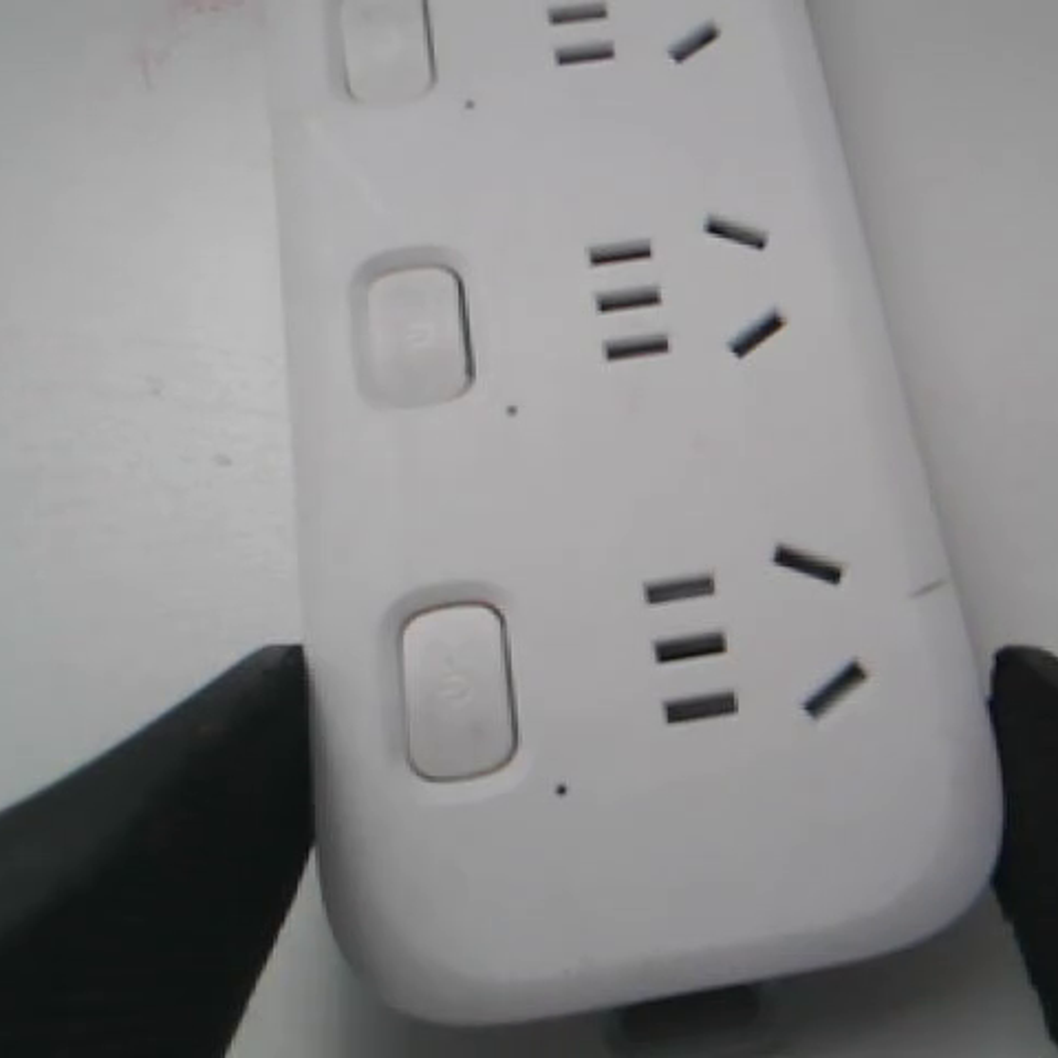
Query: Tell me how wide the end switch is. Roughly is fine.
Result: about 1 centimeter
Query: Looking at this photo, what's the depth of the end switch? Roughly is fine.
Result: about 11 centimeters
